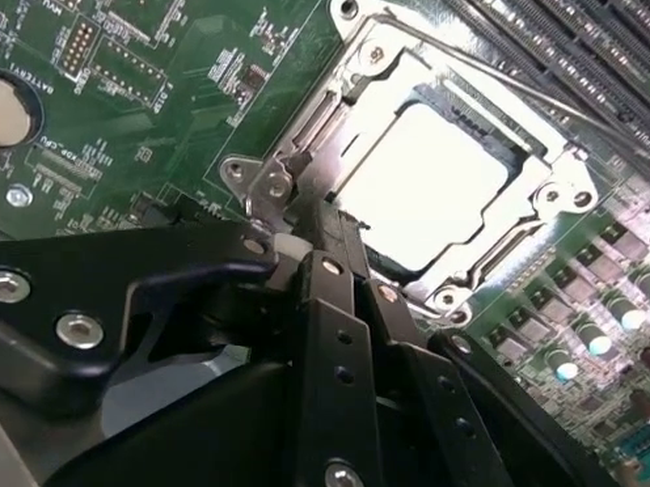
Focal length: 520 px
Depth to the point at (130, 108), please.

Around 15.0 centimeters

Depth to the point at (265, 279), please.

Around 11.1 centimeters

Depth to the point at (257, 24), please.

Around 14.2 centimeters

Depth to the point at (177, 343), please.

Around 10.2 centimeters

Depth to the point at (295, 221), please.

Around 16.4 centimeters

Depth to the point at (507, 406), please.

Around 10.4 centimeters

